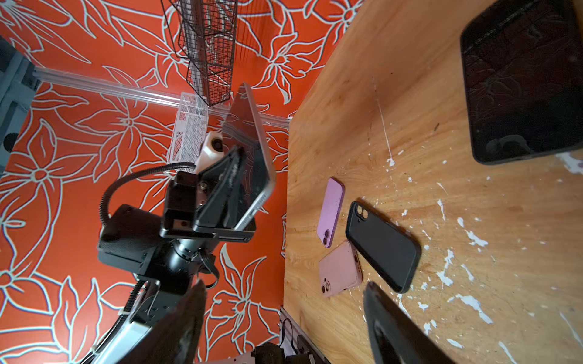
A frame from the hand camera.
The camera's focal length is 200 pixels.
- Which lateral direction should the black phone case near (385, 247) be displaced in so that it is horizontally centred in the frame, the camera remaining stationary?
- left
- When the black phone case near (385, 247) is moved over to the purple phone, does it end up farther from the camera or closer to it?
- farther
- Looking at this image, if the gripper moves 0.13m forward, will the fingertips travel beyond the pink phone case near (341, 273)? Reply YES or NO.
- NO
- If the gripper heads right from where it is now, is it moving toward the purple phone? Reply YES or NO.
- YES
